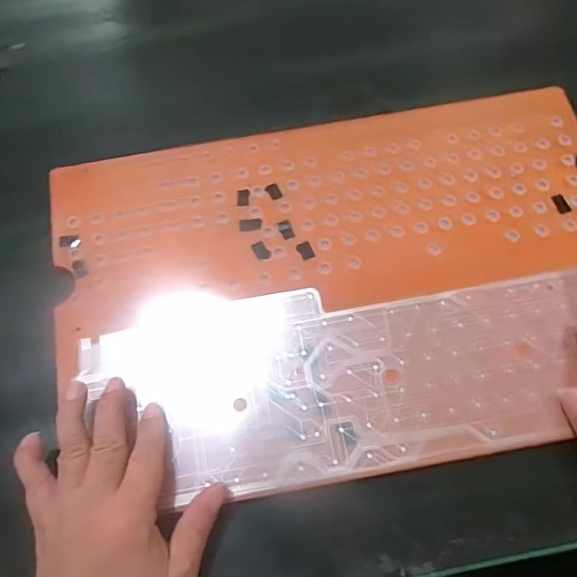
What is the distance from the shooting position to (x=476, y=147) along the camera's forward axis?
0.42 m

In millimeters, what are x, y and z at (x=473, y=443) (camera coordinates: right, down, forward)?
(121, 102, 324)

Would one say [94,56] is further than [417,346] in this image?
Yes

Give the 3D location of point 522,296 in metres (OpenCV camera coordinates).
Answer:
(0.168, 0.007, 0.364)

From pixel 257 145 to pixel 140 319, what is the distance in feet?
0.56

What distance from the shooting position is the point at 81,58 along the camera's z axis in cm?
48.3

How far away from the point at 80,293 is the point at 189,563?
0.20m

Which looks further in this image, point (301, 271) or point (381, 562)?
point (301, 271)

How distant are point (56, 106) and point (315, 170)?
0.26 meters

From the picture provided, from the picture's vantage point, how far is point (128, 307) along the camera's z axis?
1.181ft

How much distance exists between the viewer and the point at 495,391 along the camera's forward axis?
33.7 centimetres

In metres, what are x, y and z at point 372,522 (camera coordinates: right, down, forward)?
(0.054, 0.151, 0.314)

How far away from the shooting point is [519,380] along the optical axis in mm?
341

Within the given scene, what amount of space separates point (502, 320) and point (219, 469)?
0.22 m

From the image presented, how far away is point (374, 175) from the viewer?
40.5 centimetres

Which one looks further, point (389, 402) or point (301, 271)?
point (301, 271)

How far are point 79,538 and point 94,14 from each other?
1.549 feet

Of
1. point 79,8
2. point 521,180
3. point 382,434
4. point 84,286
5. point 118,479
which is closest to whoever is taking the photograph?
point 118,479

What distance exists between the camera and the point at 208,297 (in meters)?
0.36

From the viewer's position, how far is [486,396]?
13.20 inches

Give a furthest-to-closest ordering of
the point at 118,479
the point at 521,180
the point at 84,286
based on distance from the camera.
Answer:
the point at 521,180 > the point at 84,286 > the point at 118,479

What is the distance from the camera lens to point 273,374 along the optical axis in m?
0.34

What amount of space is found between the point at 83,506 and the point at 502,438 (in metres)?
0.26
